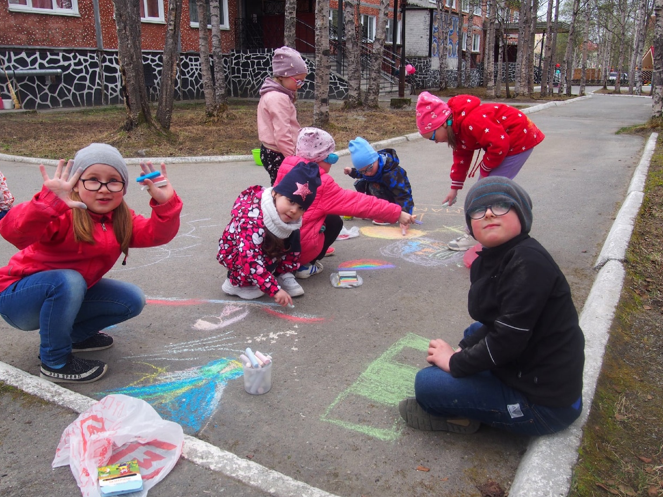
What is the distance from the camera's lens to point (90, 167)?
2497 mm

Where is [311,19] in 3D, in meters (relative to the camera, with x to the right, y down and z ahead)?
(-0.90, -10.42, 24.40)

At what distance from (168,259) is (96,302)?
5.78 ft

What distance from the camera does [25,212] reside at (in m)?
2.29

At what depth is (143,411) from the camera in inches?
88.3

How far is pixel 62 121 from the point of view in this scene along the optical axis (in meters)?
13.4

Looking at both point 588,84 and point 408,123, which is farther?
point 588,84

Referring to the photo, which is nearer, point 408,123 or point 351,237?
point 351,237

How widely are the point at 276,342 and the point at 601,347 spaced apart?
1831 millimetres

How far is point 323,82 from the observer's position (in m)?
11.1

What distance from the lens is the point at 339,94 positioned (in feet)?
69.8

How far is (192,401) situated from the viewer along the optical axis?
2.58 metres

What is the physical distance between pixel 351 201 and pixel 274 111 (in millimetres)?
1432

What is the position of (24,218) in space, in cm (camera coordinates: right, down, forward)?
(-131, -13, 228)

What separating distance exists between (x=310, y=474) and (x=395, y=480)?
0.33 metres

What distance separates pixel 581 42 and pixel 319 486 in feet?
191

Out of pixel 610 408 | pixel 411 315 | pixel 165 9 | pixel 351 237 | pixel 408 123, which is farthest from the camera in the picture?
pixel 165 9

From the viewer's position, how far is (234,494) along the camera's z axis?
1961 millimetres

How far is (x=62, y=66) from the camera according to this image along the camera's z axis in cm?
1631

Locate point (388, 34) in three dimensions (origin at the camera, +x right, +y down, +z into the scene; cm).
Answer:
(349, -1299, 3261)

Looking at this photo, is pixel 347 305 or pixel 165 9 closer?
pixel 347 305

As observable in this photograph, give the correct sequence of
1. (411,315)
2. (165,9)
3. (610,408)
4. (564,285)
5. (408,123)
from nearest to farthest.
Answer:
(564,285), (610,408), (411,315), (408,123), (165,9)

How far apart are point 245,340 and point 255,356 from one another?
55cm
